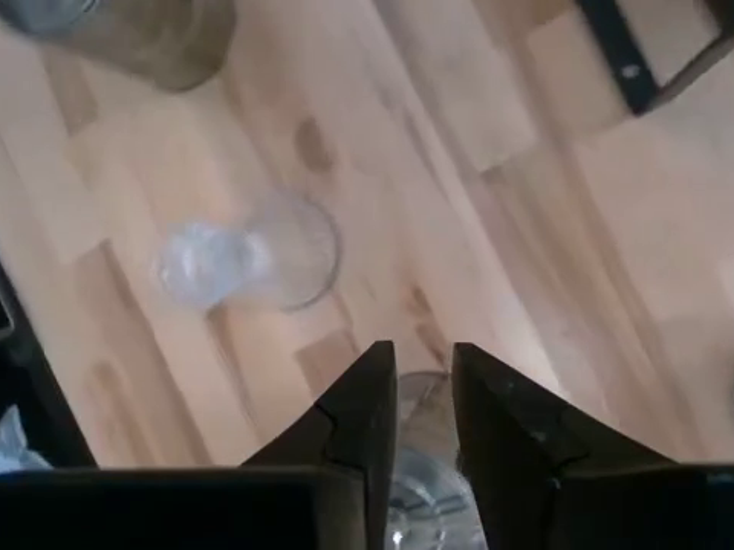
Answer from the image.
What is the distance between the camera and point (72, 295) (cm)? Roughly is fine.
35 cm.

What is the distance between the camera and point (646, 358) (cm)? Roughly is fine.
24 cm.

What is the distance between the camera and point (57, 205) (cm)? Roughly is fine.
35 cm.

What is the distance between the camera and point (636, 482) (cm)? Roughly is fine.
4 cm.

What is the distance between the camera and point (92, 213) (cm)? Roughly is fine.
34 cm.

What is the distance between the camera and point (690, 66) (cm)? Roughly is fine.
20 cm.

